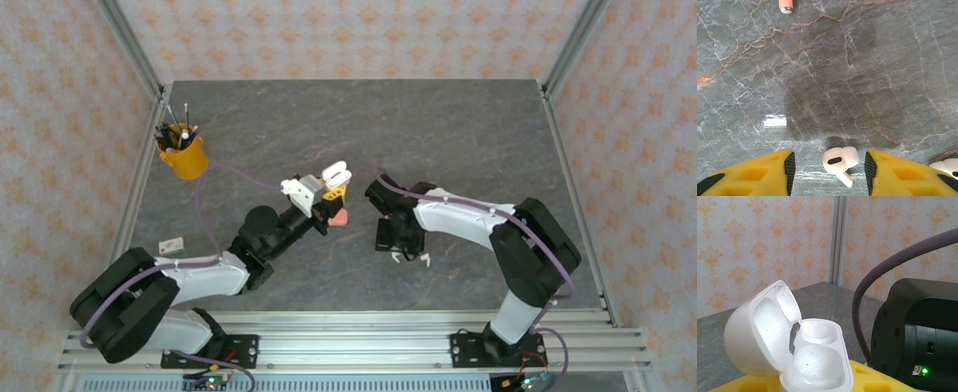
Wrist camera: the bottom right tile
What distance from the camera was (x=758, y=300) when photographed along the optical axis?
6.1 centimetres

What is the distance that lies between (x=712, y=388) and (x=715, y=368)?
0.152 feet

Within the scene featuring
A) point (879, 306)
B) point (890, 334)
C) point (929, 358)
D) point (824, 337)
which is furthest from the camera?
point (879, 306)

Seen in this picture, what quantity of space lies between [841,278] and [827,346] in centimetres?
83.1

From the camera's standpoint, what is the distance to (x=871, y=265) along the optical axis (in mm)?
794

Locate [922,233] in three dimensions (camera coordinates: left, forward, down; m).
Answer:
(-0.290, 0.653, -0.185)

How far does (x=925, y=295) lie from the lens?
0.12m

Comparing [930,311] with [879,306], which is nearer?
[930,311]

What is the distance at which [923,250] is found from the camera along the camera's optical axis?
0.377 feet

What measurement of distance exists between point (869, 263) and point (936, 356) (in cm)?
70.1

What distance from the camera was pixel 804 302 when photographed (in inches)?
26.40

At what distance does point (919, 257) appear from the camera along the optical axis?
676 mm

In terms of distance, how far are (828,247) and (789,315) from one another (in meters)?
0.78

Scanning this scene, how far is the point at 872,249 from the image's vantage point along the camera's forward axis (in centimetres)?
77.4

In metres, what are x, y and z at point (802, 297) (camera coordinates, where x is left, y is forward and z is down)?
(0.086, 0.702, 0.012)

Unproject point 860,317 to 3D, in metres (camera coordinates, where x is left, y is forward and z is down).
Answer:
(-0.095, 0.601, 0.067)

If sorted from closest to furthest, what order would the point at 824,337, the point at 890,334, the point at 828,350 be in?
the point at 828,350 → the point at 824,337 → the point at 890,334

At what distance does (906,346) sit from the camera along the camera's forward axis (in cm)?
11.7

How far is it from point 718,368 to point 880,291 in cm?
60.3

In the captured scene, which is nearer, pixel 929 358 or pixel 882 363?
pixel 929 358

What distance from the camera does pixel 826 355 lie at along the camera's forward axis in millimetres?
69

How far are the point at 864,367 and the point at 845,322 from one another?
0.49 m

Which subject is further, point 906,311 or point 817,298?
point 817,298
